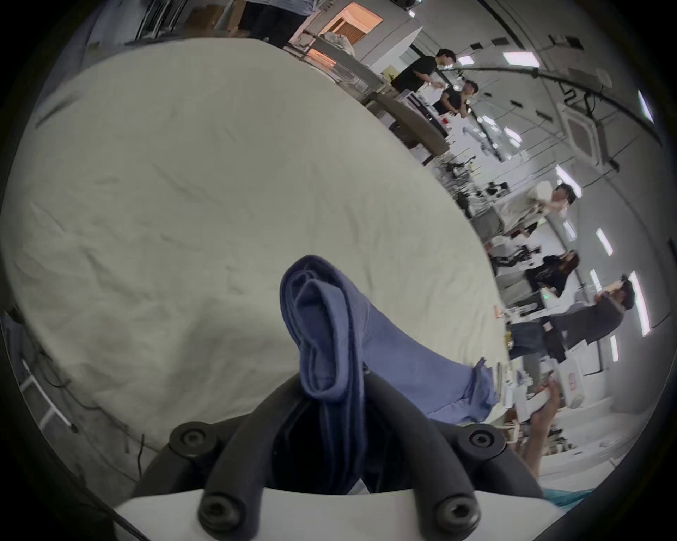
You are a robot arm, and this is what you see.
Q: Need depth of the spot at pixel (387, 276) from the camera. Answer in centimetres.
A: I'd estimate 31.1 centimetres.
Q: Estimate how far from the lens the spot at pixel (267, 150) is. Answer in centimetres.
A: Maybe 24.1 centimetres.
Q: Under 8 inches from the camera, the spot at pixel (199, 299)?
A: yes
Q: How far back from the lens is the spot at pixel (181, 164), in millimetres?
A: Around 153 millimetres.
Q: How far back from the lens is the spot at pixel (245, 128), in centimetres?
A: It's 22.7 centimetres away.
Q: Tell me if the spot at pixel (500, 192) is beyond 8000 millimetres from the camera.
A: no
